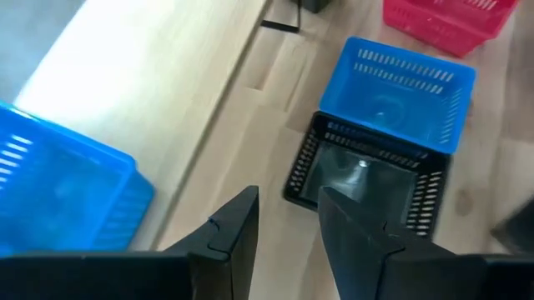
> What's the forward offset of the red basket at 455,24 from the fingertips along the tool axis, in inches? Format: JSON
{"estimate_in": 10.9}
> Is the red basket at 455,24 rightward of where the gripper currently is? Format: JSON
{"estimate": true}
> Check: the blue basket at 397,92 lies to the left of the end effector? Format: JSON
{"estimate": false}
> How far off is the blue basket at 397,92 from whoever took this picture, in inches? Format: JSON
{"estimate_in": 14.8}
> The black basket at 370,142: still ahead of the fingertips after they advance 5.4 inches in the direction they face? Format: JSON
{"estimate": true}
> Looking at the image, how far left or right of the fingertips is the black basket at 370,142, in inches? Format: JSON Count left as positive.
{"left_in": -4.4}
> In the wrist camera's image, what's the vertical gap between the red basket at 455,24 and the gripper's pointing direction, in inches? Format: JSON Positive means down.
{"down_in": -3.6}
